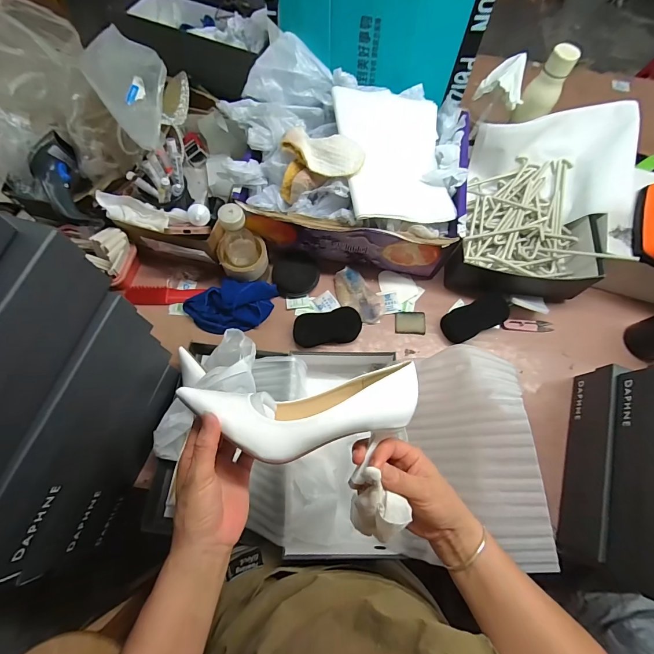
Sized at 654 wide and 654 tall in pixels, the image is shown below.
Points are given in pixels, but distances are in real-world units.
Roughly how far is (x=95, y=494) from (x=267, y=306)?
1.275 feet

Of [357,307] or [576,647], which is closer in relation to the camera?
[576,647]

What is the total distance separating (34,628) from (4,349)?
4.455 ft

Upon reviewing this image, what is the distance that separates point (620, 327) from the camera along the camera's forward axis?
0.687 meters

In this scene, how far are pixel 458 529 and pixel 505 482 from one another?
9.2 cm

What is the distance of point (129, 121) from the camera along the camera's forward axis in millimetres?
505

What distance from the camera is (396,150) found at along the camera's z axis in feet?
2.038

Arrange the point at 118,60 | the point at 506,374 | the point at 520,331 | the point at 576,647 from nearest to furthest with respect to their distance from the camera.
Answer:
the point at 576,647, the point at 506,374, the point at 118,60, the point at 520,331

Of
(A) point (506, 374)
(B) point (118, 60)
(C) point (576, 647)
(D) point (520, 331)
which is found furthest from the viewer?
(D) point (520, 331)

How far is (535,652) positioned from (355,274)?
563 mm

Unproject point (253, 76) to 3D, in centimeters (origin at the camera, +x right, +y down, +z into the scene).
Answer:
(-13.0, -44.7, 61.4)

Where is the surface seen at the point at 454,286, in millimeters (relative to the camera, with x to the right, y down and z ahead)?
(261, -82, 705)

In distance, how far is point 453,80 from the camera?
0.618m

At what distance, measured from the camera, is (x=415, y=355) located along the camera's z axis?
66.8cm

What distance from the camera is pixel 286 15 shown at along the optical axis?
583 mm

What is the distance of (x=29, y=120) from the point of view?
0.592m

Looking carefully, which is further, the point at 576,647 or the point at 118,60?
the point at 118,60

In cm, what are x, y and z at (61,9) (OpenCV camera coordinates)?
(-104.3, -124.5, 135.2)

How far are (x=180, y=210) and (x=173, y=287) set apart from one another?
15.1cm

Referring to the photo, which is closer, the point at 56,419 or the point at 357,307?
the point at 56,419

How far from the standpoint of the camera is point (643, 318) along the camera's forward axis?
0.698 meters

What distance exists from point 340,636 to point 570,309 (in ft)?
2.249

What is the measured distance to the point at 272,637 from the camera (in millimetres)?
319
